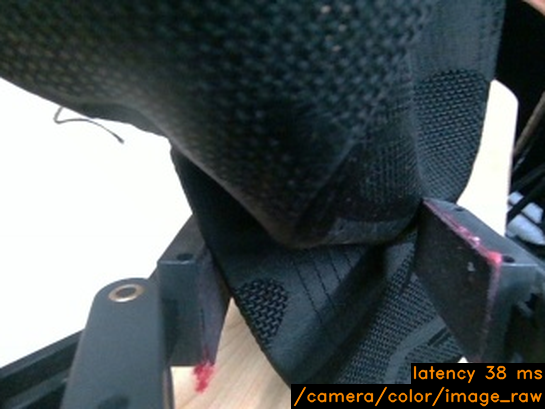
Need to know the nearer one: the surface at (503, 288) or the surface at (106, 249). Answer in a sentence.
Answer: The surface at (503, 288) is nearer.
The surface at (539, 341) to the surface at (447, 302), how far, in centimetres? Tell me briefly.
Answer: Somewhere around 2.5cm.
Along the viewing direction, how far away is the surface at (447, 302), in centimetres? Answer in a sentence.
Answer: I'd say 8.4cm.
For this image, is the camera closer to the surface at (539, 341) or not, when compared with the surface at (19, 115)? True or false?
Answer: true
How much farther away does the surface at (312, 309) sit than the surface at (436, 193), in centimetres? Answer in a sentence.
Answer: I'd say 2.1cm.
